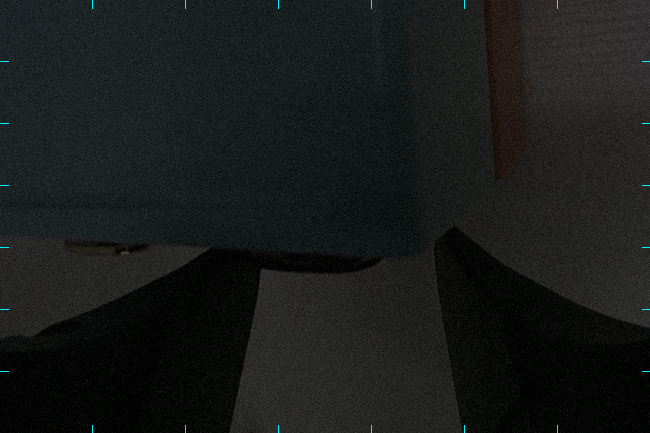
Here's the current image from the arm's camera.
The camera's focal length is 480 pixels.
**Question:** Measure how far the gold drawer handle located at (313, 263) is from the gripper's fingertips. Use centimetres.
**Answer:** 3 centimetres

